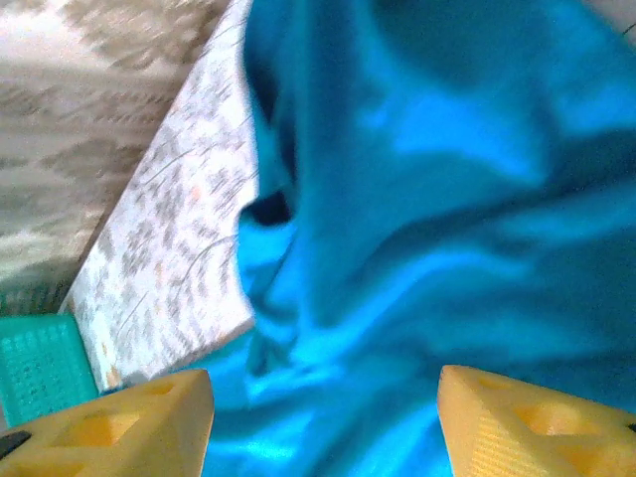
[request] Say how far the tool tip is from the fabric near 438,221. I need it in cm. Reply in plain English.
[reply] About 6.1 cm from the fabric near 438,221.
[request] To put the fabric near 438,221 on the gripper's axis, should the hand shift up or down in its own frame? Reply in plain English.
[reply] Shift up.
